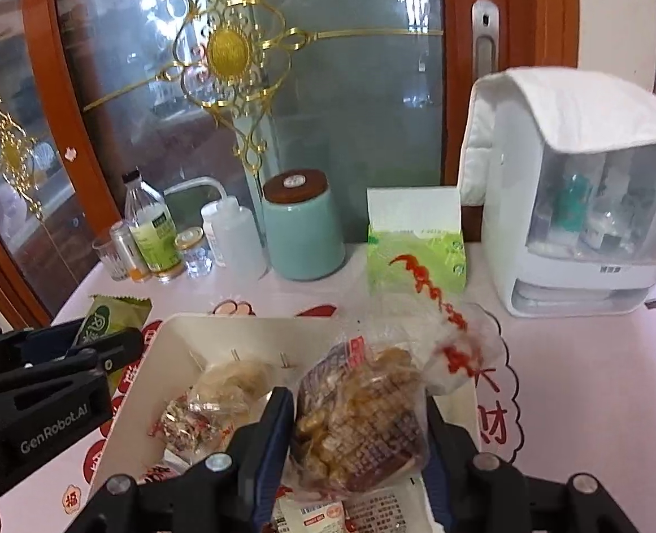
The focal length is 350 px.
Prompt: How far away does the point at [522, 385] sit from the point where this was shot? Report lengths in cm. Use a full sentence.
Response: Along the camera's viewing axis, the point at [522, 385] is 31.9 cm out.

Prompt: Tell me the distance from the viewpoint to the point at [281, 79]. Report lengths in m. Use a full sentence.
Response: The point at [281, 79] sits 0.436 m from the camera.

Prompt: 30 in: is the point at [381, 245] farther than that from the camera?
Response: nope

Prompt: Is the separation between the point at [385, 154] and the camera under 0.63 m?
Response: yep

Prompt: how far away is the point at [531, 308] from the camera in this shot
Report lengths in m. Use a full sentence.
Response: Along the camera's viewing axis, the point at [531, 308] is 0.376 m out.

